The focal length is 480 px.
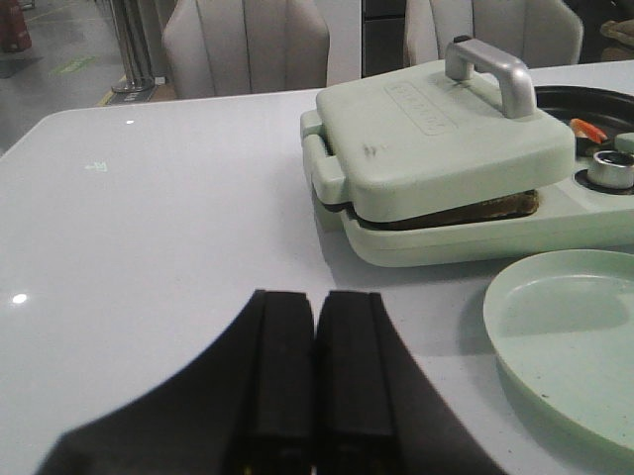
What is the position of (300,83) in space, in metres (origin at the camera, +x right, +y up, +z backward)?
(-0.054, 0.412, -1.518)

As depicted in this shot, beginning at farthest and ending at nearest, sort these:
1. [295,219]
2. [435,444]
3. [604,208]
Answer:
[295,219]
[604,208]
[435,444]

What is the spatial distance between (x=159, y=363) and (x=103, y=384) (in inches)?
1.43

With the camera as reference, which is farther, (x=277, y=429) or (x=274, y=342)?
(x=274, y=342)

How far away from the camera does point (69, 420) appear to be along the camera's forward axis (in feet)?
0.977

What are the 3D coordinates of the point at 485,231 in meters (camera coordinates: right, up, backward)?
(0.124, -0.012, -0.359)

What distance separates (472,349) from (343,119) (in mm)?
230

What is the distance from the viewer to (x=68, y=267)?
1.441 ft

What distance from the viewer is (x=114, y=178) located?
1.983ft

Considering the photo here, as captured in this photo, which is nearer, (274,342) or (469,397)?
(274,342)

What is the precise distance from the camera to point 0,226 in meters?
0.512

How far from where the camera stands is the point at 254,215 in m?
0.508

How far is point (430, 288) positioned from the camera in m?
0.388

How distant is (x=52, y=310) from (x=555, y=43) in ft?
4.429

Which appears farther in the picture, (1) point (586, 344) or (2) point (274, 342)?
(1) point (586, 344)

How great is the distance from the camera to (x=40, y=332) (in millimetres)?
368

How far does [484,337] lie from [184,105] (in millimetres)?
687

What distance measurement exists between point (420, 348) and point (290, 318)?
25.2cm

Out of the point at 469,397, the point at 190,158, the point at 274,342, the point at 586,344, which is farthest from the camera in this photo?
the point at 190,158

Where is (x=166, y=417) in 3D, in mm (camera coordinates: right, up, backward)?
(-21, -28, -69)

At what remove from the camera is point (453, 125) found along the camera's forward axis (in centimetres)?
39.0

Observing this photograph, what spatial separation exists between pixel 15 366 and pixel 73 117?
0.596 metres

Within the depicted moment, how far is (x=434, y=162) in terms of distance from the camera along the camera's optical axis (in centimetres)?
34.7
